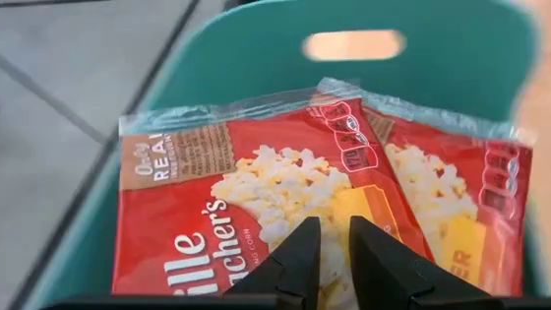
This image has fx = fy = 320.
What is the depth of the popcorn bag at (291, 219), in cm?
11.1
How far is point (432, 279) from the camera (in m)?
0.06
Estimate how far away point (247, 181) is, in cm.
11.4
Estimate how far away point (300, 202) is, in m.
0.11
